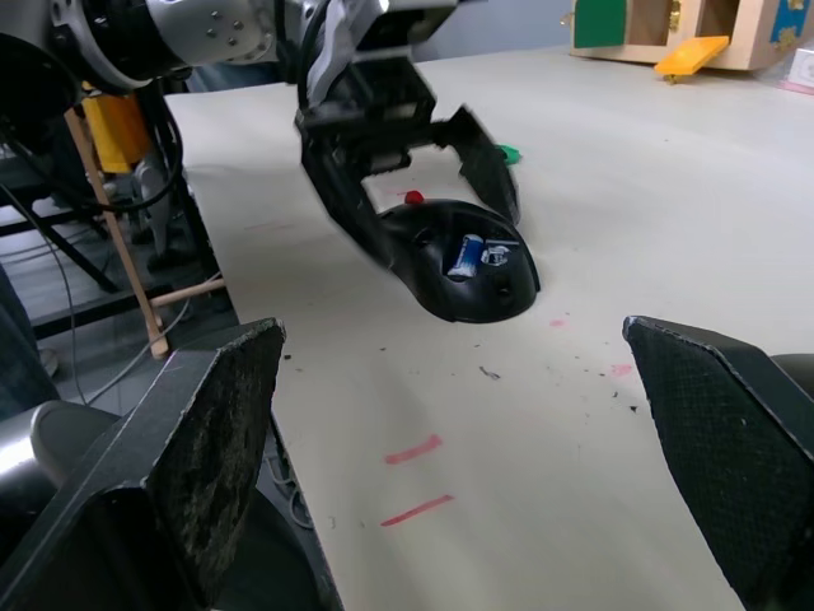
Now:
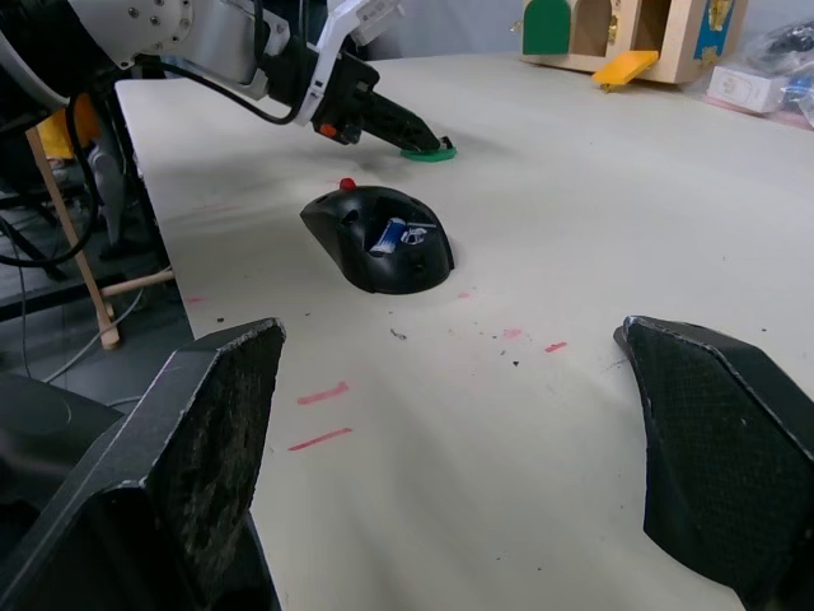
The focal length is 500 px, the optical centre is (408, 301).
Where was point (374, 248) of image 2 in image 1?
[453, 271]
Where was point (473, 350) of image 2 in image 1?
[579, 392]
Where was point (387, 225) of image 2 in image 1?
[463, 244]
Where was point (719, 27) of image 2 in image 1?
[799, 5]
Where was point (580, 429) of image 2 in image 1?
hidden
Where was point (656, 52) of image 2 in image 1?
[727, 37]
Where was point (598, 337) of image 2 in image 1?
hidden
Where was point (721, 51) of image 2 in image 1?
[801, 31]
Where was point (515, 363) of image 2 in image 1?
[633, 408]
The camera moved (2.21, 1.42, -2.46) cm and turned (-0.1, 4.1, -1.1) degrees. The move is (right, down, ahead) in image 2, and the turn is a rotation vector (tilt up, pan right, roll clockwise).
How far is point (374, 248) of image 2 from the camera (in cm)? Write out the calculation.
In image 1: (453, 271)
Lens distortion: small
With the camera's turn undone = (453, 271) rotated by (0.1, -4.1, 1.1) degrees = (418, 271)
Shift in x = 418 − 374 = 44 px
Pixels from centre = 418 − 408 = 10 px
Depth = (focal length × move right − pixels from centre × move ahead) ÷ shift = (500 × 2.21 − 10 × (-2.46)) ÷ 44 = (1105 − (-24.6)) ÷ 44 = 1129.6 ÷ 44 = 25.7 cm
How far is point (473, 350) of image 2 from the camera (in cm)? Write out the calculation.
In image 1: (579, 392)
Lens distortion: small
With the camera's turn undone = (579, 392) rotated by (0.1, -4.1, 1.1) degrees = (538, 392)
Shift in x = 538 − 473 = 65 px
Pixels from centre = 538 − 408 = 130 px
Depth = (focal length × move right − pixels from centre × move ahead) ÷ shift = (500 × 2.21 − 130 × (-2.46)) ÷ 65 = (1105 − (-319.8)) ÷ 65 = 1424.8 ÷ 65 = 21.9 cm
